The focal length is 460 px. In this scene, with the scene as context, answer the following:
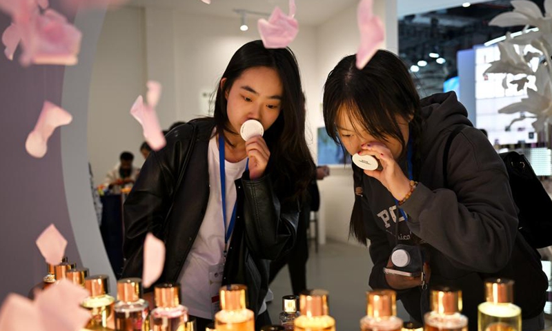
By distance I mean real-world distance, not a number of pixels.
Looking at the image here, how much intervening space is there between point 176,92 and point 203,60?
185 cm

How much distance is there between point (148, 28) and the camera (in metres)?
4.81

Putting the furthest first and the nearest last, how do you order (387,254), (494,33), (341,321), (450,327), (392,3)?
1. (494,33)
2. (392,3)
3. (387,254)
4. (341,321)
5. (450,327)

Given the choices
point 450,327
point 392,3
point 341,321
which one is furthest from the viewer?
point 392,3

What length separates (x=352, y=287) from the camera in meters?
1.47

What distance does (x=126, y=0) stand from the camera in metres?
1.26

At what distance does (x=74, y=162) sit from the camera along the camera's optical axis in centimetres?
132

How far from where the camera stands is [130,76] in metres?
5.87

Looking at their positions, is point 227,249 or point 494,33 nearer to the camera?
point 227,249

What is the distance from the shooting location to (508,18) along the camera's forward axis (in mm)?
1158

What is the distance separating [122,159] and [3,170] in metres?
3.74

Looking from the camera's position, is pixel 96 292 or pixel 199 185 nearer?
pixel 96 292

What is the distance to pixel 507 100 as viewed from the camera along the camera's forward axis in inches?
62.1

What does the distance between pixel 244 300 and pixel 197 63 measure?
13.7ft

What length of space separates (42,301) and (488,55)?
70.3 inches

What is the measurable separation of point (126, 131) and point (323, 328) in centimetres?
581

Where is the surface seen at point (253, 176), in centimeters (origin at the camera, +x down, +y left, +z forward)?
(2, 4, 91)

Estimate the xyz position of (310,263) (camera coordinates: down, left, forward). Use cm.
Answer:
(84, -30, 398)

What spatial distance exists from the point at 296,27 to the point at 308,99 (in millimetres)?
537

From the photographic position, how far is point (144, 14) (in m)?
2.68

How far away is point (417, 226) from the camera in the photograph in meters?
0.70

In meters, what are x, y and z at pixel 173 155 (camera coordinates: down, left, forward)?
(-0.02, 0.21, 0.97)

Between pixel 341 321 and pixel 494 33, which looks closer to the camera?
pixel 341 321
